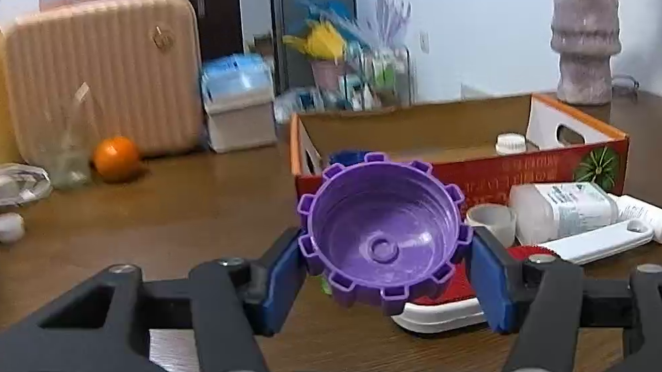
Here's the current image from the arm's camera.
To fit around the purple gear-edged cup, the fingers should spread 0.05 meters.
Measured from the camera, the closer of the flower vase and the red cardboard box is the red cardboard box.
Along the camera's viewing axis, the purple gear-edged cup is 0.15 meters out.
